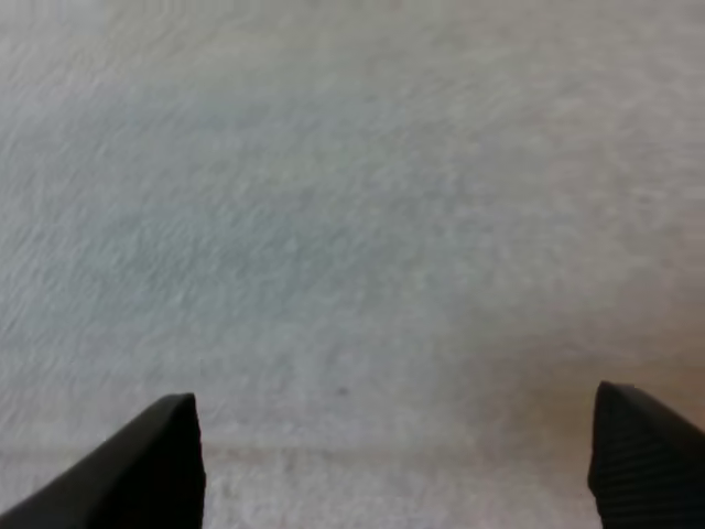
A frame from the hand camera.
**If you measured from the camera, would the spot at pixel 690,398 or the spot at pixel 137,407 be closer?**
the spot at pixel 690,398

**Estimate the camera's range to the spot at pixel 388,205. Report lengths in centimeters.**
about 37.3 centimeters

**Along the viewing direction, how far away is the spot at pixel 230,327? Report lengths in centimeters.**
about 37.2 centimeters

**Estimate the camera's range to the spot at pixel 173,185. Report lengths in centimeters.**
about 40.5 centimeters

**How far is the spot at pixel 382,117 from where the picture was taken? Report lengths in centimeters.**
about 38.9 centimeters

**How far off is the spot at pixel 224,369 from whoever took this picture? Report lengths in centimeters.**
about 36.6 centimeters

